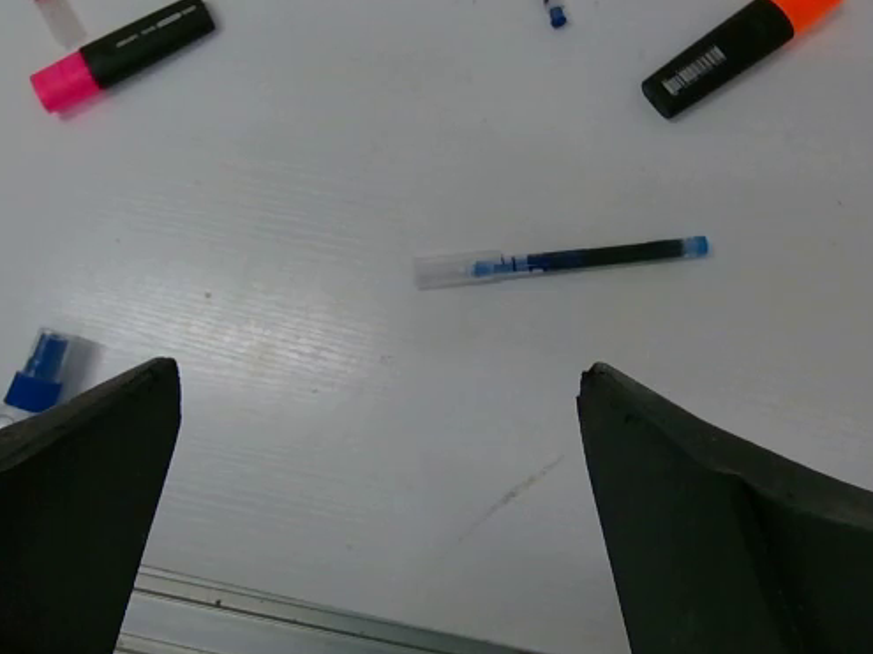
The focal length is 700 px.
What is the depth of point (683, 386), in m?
0.320
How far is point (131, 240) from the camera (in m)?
0.367
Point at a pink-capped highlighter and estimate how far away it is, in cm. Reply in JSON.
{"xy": [134, 46], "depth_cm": 37.5}
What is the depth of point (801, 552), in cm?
6.5
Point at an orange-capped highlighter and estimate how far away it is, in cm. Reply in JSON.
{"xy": [801, 0], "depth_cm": 33.2}
